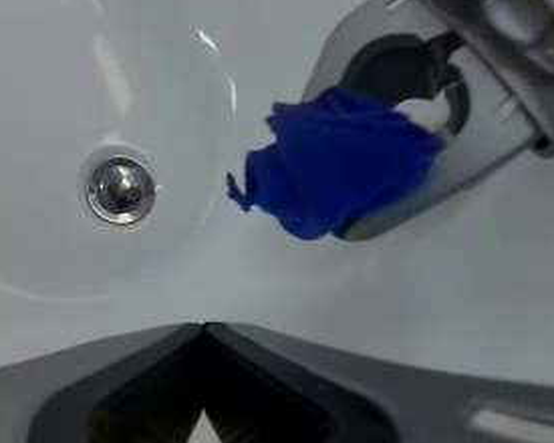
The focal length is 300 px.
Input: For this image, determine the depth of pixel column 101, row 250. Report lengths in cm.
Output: 25.2 centimetres
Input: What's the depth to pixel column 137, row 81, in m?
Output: 0.260 metres
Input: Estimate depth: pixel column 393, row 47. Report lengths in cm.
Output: 13.0 centimetres
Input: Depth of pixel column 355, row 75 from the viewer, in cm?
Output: 14.2 centimetres
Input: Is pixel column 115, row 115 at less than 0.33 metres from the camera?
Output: yes
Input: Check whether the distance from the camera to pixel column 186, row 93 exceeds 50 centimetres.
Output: no
